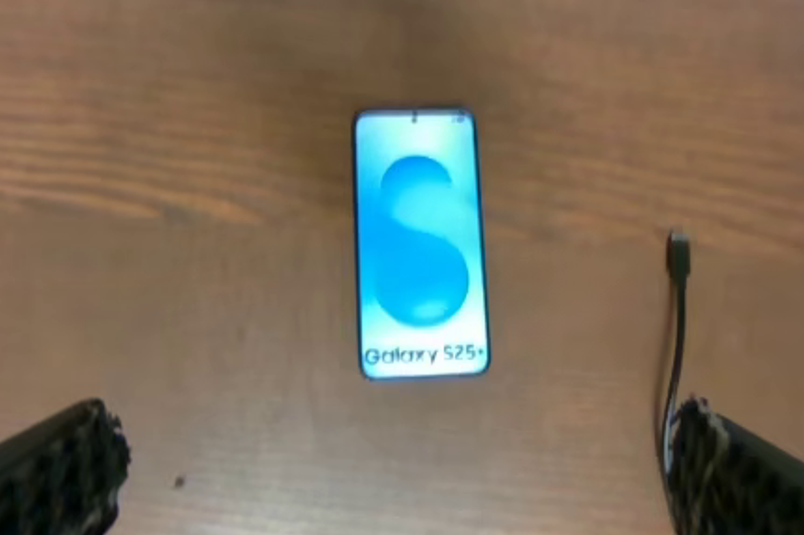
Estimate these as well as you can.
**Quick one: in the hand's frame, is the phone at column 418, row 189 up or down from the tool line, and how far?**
6.7 centimetres down

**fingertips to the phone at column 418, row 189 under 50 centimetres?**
yes

